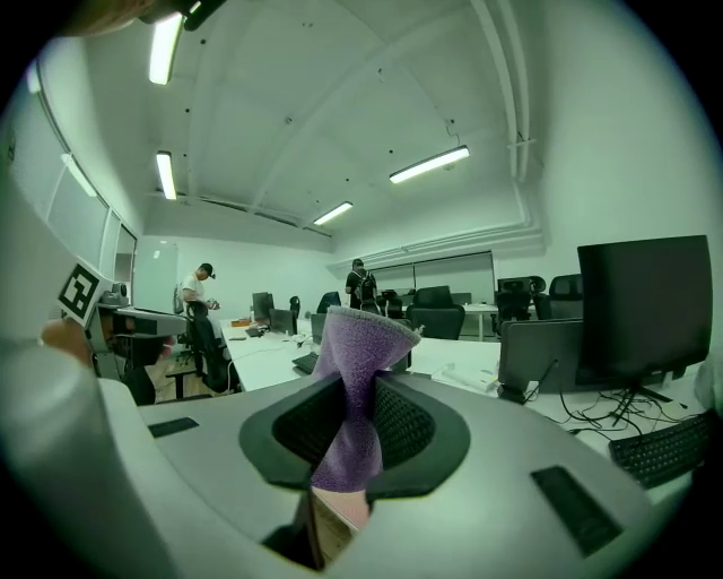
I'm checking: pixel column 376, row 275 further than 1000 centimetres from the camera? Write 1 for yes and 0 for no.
0
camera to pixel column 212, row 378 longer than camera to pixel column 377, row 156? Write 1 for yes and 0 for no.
0
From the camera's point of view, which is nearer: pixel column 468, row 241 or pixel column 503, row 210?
pixel column 503, row 210
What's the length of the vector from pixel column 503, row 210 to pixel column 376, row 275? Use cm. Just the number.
341
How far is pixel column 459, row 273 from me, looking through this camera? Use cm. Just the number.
333
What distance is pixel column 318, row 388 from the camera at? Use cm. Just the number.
8
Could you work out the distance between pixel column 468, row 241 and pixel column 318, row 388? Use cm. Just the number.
381
